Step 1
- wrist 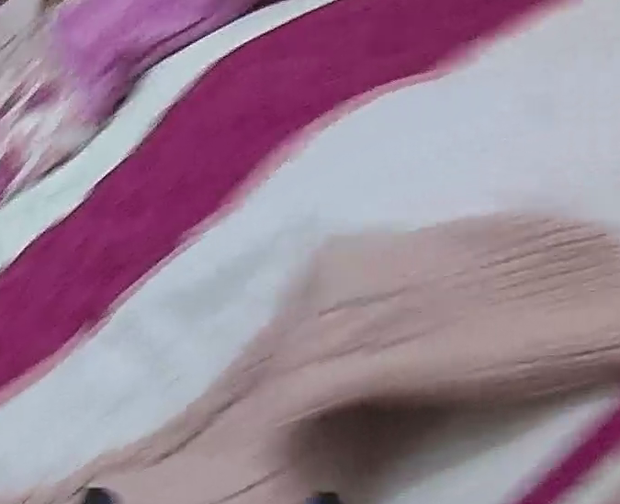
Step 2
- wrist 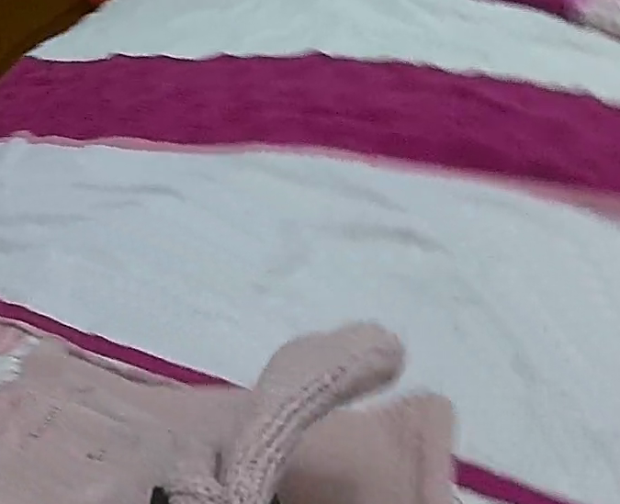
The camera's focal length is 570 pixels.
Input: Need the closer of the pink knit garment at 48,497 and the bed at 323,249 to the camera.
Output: The pink knit garment.
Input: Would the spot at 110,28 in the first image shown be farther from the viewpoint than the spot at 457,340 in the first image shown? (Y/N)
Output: Y.
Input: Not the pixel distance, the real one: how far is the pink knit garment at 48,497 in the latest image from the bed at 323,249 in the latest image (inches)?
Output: 8.5 inches.
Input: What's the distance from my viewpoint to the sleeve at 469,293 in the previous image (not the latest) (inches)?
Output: 7.5 inches.
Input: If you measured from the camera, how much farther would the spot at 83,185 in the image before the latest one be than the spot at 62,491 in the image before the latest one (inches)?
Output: 9.6 inches.
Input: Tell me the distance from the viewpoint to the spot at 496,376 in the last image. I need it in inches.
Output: 10.8 inches.
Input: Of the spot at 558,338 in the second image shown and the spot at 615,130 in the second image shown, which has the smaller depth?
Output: The spot at 558,338 in the second image shown.
